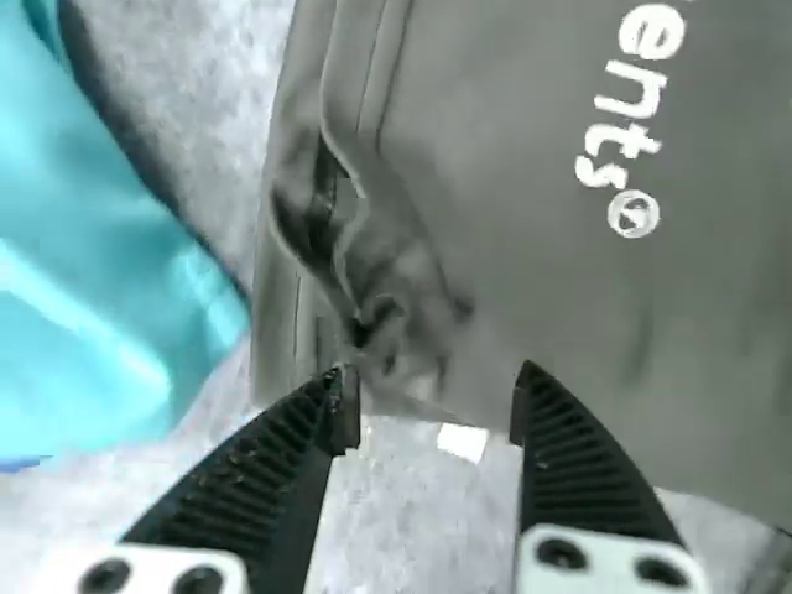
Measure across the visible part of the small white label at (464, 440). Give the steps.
Actual size ≈ 1.7 cm
Opposite edges: (440, 430), (484, 448)
Size in the image = √((484 − 440)² + (448 − 430)²) = 48 px
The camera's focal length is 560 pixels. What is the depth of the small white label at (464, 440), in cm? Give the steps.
Distance from the camera = focal length × actual size ÷ size in the image = 560 × 1.7 ÷ 48 = 19.8 cm
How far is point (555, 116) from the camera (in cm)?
14.9
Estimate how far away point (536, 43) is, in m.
0.15
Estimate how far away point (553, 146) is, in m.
0.15
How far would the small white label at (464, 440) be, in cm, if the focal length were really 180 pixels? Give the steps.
Distance from the camera = focal length × actual size ÷ size in the image = 180 × 1.7 ÷ 48 = 6.4 cm
